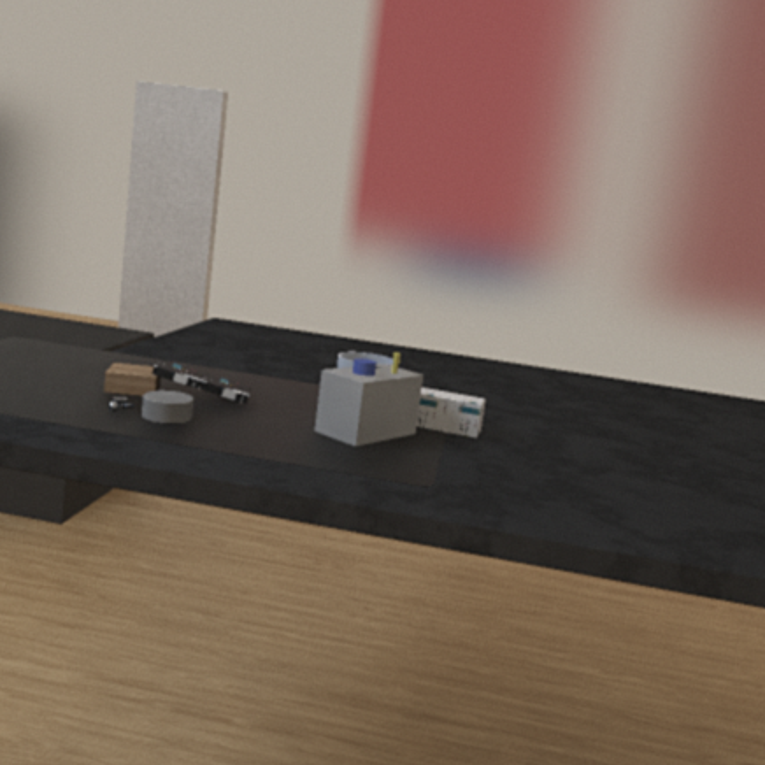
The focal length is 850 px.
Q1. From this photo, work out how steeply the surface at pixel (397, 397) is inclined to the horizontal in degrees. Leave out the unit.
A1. 90

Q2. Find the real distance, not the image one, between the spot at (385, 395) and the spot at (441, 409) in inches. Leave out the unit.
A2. 4.6

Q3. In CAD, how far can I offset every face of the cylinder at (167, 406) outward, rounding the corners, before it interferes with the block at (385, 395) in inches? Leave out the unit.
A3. 5.8

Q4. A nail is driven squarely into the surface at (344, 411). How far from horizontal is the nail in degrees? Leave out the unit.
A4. 0

